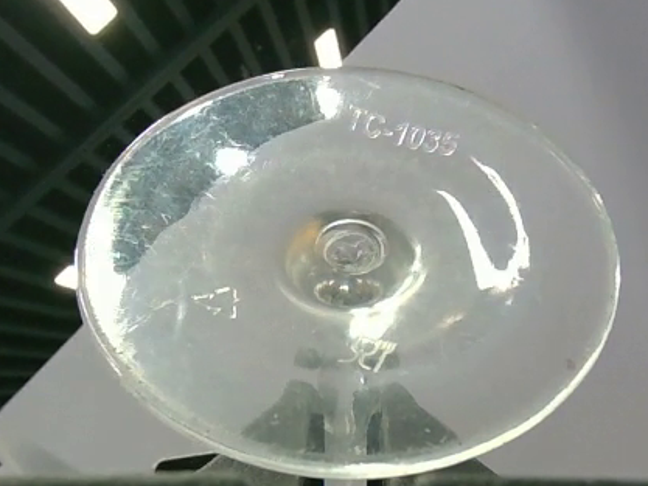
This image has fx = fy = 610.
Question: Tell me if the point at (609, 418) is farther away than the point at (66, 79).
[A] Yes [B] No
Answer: B

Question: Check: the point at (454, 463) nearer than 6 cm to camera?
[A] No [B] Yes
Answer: A

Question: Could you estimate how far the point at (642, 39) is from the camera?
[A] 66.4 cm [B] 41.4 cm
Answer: A

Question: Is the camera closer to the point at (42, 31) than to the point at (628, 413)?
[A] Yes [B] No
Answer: B

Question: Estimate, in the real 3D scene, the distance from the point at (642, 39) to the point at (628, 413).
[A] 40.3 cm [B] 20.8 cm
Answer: A

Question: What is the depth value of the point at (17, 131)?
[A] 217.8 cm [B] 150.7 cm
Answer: A

